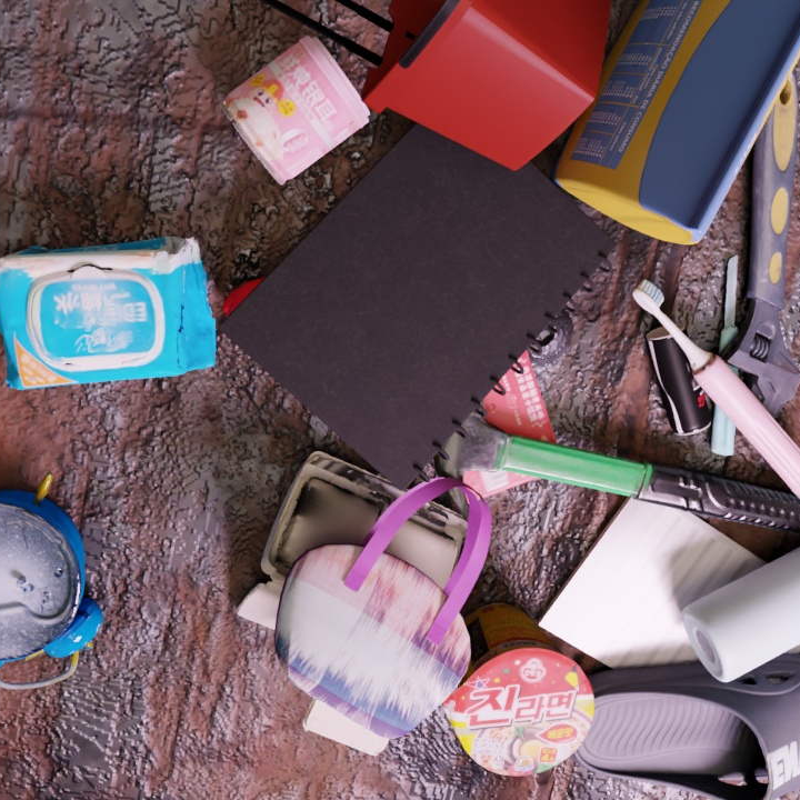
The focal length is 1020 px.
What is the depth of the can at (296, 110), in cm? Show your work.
Opposite edges: (246, 145), (344, 72)
True span ≈ 8.0 cm
Span in the image = √((344 - 246)² + (145 - 72)²) = 122 px
Depth = focal length · true span / span in the image = 1020 · 8.0 / 122 = 66.9 cm
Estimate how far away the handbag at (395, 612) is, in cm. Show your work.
Opposite edges: (403, 492), (402, 736)
True span ≈ 16.4 cm
Span in the image = √((403 - 402)² + (736 - 492)²) = 244 px
Depth = focal length · true span / span in the image = 1020 · 16.4 / 244 = 68.6 cm
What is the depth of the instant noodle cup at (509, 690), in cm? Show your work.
Opposite edges: (516, 606), (517, 777)
True span ≈ 12.9 cm
Span in the image = √((517 - 516)² + (777 - 606)²) = 171 px
Depth = focal length · true span / span in the image = 1020 · 12.9 / 171 = 76.9 cm
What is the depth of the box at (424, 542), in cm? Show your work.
Opposite edges: (401, 490), (304, 728)
True span ≈ 19.1 cm
Span in the image = √((401 - 304)² + (728 - 490)²) = 257 px
Depth = focal length · true span / span in the image = 1020 · 19.1 / 257 = 75.8 cm
